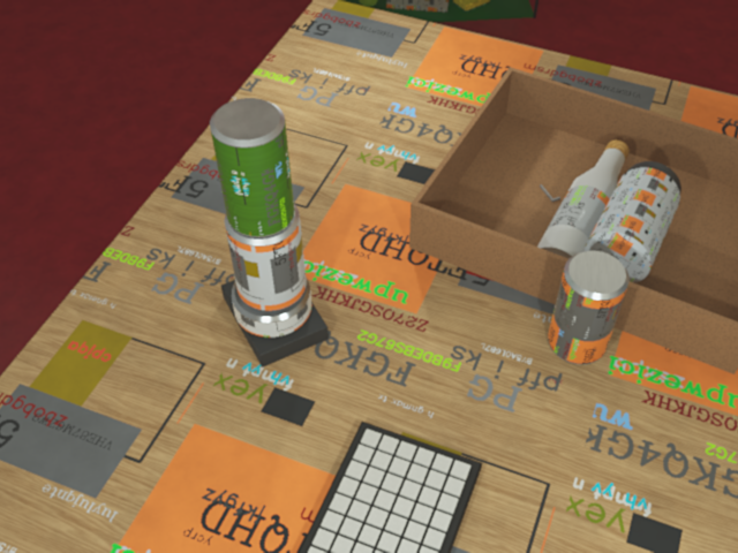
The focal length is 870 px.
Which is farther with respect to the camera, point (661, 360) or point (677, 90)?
point (677, 90)

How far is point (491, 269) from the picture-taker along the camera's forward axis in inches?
40.00

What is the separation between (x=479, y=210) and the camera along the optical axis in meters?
1.101

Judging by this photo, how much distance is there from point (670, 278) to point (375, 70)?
54.0 cm

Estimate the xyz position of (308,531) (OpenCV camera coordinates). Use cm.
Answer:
(-5.6, 23.9, 81.7)

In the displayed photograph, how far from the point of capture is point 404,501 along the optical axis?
830 millimetres

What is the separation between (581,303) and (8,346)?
1.646 m

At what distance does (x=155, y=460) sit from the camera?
882 mm

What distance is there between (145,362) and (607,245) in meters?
0.521

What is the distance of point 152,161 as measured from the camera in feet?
8.309

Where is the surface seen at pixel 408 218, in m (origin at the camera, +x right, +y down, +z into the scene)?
(0.050, -0.074, 1.098)

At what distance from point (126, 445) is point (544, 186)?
1.982ft

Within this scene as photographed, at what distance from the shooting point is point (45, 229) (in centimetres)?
236.1

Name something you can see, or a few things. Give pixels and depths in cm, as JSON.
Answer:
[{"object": "can", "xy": [269, 266], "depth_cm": 87.0}, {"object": "jar", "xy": [638, 217], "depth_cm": 95.3}]

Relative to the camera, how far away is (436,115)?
1.228m

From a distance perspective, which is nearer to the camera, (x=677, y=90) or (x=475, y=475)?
(x=475, y=475)

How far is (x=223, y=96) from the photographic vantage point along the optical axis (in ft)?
8.947
